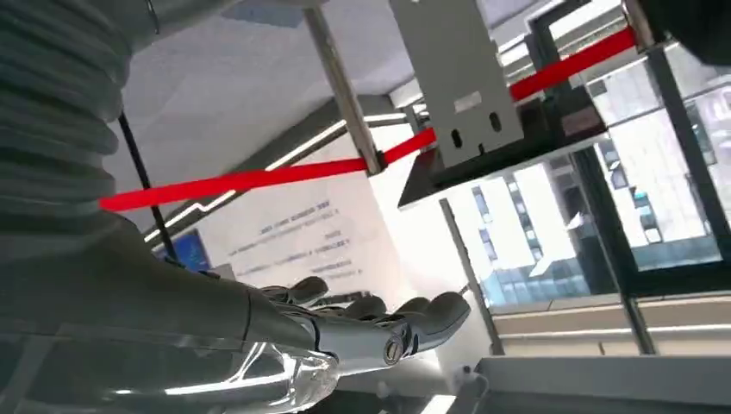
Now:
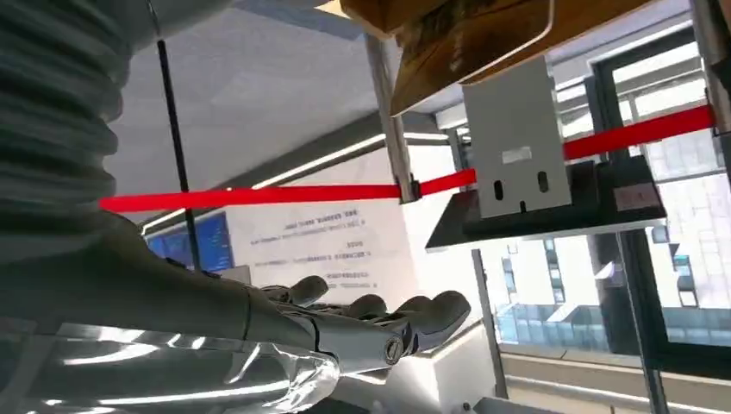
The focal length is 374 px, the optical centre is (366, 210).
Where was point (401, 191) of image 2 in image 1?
[367, 163]
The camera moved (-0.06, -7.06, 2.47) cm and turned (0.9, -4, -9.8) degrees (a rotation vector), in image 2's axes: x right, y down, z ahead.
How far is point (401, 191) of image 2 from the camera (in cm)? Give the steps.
In image 1: (367, 163)
Lens distortion: small
With the camera's turn undone = (367, 163) rotated by (-0.9, 4, 9.8) degrees = (401, 172)
Disparity in y = 172 - 191 = -19 px
Pixels from centre = 172 - 210 = -38 px
Depth = (focal length * move down - pixels from centre * move ahead) / disparity = (374 * (-7.06) - (-38) * 2.47) / (-19) = (-2640.44 - (-93.86)) / (-19) = -2546.58 / (-19) = 134.0 cm
